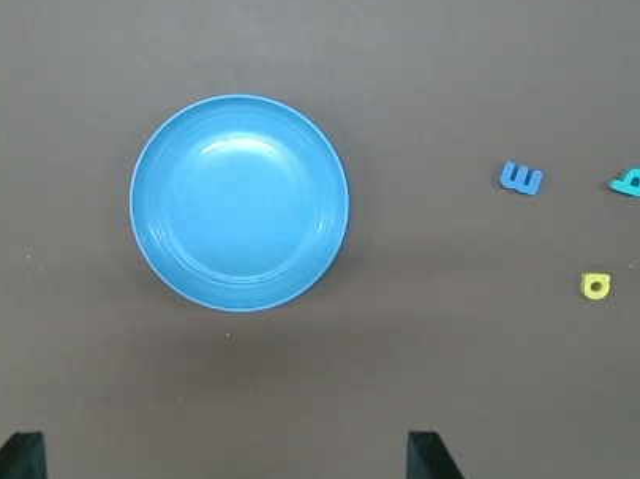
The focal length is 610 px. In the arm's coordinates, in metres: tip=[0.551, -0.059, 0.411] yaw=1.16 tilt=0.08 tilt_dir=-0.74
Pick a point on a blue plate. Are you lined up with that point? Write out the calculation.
Blue plate: pixel (239, 203)
Where the gripper would land: (268, 206)
Error right in the image ≈ -0.027 m
Error up in the image ≈ 0.004 m
Image right, in the arm's axes = (cos(yaw), sin(yaw)) = (cos(1.16), sin(1.16)) = (0.399, 0.917)
Image up, in the arm's axes = (-sin(yaw), cos(yaw)) = (-0.917, 0.399)
Move = error right · image right + error up · image up = -0.027 · (0.399, 0.917) + 0.004 · (-0.917, 0.399) = (-0.014, -0.023) m
Target = tip + move = (0.551, -0.059) + (-0.014, -0.023) = (0.537, -0.082) m
Distance to move = √((-0.014)² + (-0.023)²) = 0.027 m
Lined up (within 0.02 m)? 0.027 ≥ 0.02, so no
